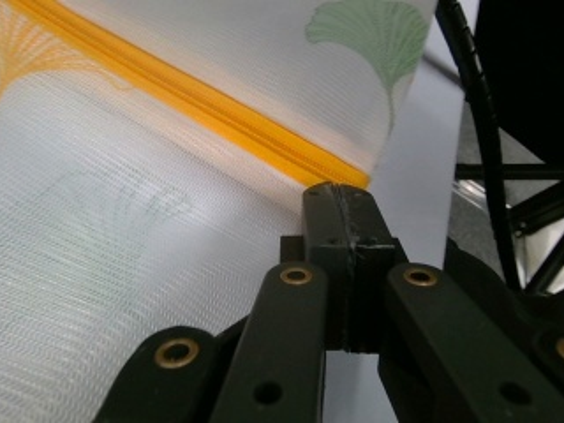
**Question:** Estimate the camera's range to the surface at <34, 170>. Give it in meters.
**Answer:** Around 0.088 m

**Question:** Estimate the camera's range to the surface at <420, 279>. Give it in meters.
**Answer:** Around 0.069 m

**Question:** Estimate the camera's range to the surface at <150, 34>. Give it in meters.
**Answer:** Around 0.118 m

**Question:** Estimate the camera's range to the surface at <9, 242>. Give it in meters.
**Answer:** Around 0.080 m

**Question:** Estimate the camera's range to the surface at <194, 44>. Give it in meters.
**Answer:** Around 0.122 m

**Question:** Estimate the camera's range to the surface at <18, 66>. Give it in meters.
**Answer:** Around 0.097 m

**Question:** what is distance of the surface at <311, 207> to the camera
Give it in meters.
**Answer:** Around 0.090 m

